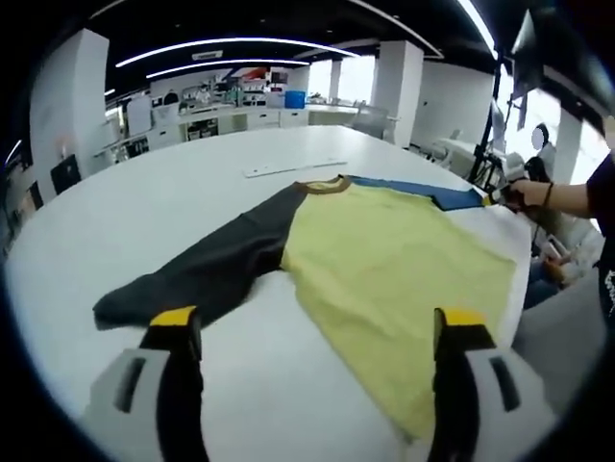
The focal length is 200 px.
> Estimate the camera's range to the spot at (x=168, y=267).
21.4 cm
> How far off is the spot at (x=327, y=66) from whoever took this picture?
469.9 cm
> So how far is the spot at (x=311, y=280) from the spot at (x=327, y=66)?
663.0 cm
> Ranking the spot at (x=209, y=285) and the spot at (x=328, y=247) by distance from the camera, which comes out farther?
the spot at (x=328, y=247)
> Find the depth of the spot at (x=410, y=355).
15.6 cm
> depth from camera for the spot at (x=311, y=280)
22.8 cm
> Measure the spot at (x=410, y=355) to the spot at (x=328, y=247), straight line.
17.3 cm
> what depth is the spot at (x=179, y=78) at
347.4 cm
